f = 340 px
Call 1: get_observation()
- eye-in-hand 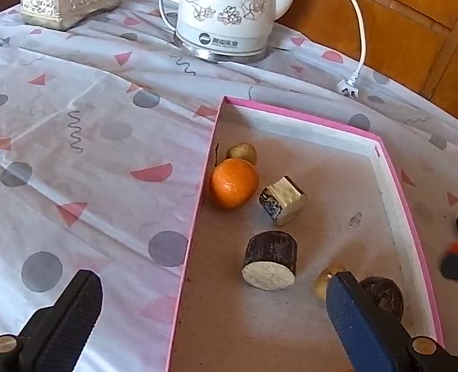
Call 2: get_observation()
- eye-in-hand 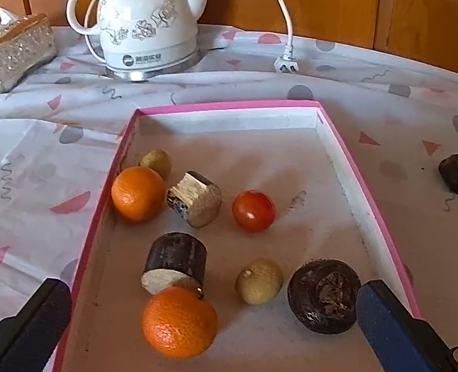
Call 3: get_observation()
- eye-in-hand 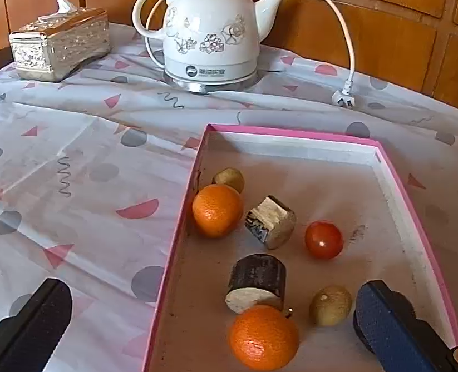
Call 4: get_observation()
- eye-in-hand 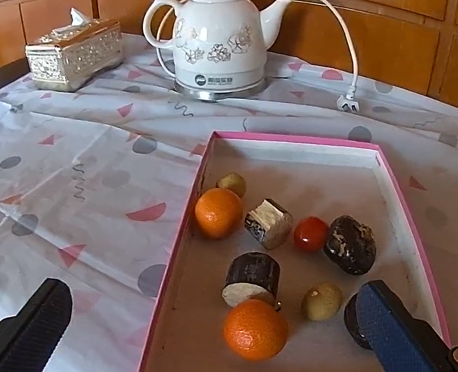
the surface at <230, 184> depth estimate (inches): 12.0
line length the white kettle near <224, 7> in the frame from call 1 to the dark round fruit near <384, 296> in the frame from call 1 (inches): 15.7
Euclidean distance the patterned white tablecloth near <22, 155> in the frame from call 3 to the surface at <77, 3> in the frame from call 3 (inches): 21.6
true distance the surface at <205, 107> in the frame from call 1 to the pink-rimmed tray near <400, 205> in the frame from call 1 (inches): 9.1
